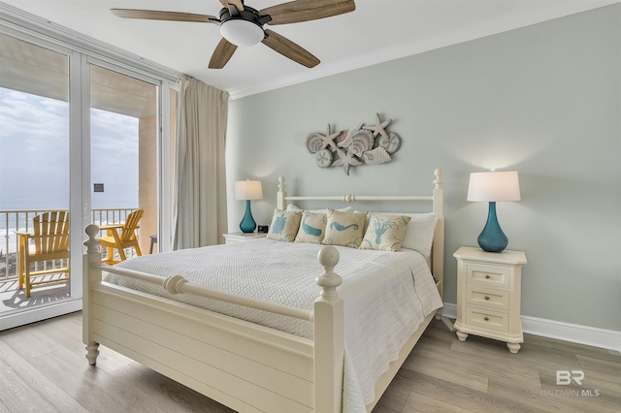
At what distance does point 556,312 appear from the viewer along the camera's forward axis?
7.88ft

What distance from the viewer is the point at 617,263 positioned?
7.23 feet

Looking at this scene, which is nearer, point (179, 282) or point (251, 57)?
point (179, 282)

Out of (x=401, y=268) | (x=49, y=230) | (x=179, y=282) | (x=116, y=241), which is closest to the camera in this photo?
(x=179, y=282)

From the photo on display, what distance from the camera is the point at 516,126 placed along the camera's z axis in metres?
2.53

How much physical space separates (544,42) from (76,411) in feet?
12.9

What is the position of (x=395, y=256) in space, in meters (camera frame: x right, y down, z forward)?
(0.61, 0.36, 2.20)

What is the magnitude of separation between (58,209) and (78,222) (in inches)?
7.6

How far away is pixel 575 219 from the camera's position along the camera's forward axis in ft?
7.64

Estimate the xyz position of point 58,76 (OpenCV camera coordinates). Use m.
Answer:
(-2.38, -1.23, 2.90)

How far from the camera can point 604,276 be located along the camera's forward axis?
225 cm

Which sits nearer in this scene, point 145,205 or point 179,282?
point 179,282

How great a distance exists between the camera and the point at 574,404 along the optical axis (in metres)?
1.61

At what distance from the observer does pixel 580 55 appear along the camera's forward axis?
2.31 meters

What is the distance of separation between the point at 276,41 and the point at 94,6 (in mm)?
1587

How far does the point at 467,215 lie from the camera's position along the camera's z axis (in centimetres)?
273

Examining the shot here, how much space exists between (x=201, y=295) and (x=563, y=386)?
2.08m

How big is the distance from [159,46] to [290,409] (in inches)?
131

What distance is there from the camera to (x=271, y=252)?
7.72ft

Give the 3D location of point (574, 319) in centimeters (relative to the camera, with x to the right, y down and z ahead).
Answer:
(201, 86, 233)

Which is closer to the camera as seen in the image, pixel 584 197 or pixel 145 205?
pixel 584 197

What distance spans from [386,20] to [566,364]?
284cm

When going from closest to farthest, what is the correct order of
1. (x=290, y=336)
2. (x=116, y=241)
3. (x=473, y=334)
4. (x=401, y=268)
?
(x=290, y=336)
(x=401, y=268)
(x=473, y=334)
(x=116, y=241)
